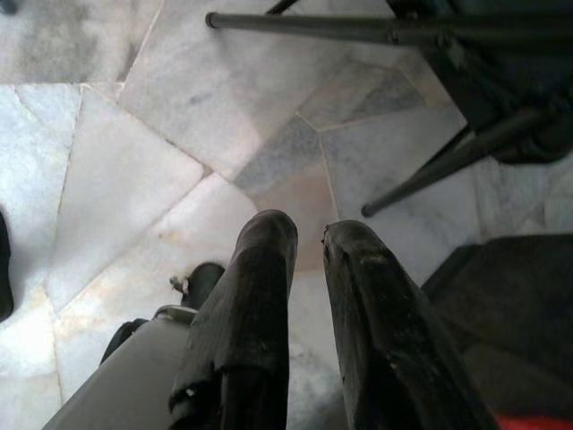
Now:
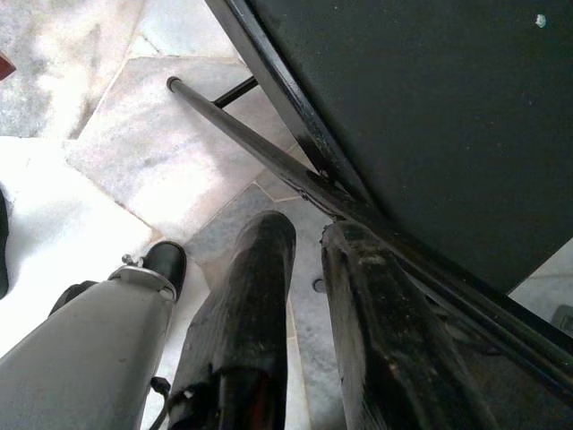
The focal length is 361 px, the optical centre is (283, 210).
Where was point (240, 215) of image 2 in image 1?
[285, 147]
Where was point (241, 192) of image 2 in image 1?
[285, 124]
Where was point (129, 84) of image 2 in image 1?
[169, 24]
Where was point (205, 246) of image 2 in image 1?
[255, 179]
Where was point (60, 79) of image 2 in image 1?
[103, 23]
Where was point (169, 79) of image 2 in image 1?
[207, 15]
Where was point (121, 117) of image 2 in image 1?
[164, 57]
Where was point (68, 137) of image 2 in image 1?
[116, 80]
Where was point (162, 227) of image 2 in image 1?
[212, 162]
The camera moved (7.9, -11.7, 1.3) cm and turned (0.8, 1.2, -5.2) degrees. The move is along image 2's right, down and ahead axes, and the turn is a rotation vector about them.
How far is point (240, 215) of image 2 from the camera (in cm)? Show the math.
In image 1: (285, 147)
Lens distortion: small
Corrected for the turn = (285, 147) rotated by (-0.8, -1.2, 5.2) degrees = (283, 152)
Parallax in y = 152 − 215 = -63 px
Pixels from centre = 152 − 210 = -58 px
Depth = (focal length × move down − pixels from centre × move ahead) / parallax = (361 × (-11.7) − (-58) × 1.3) / (-63) = (-4223.7 − (-75.4)) / (-63) = -4148.3 / (-63) = 65.8 cm
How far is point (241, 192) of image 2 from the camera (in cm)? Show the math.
In image 1: (285, 124)
Lens distortion: small
Corrected for the turn = (285, 124) rotated by (-0.8, -1.2, 5.2) degrees = (285, 130)
Parallax in y = 130 − 192 = -62 px
Pixels from centre = 130 − 210 = -80 px
Depth = (focal length × move down − pixels from centre × move ahead) / parallax = (361 × (-11.7) − (-80) × 1.3) / (-62) = (-4223.7 − (-104)) / (-62) = -4119.7 / (-62) = 66.4 cm
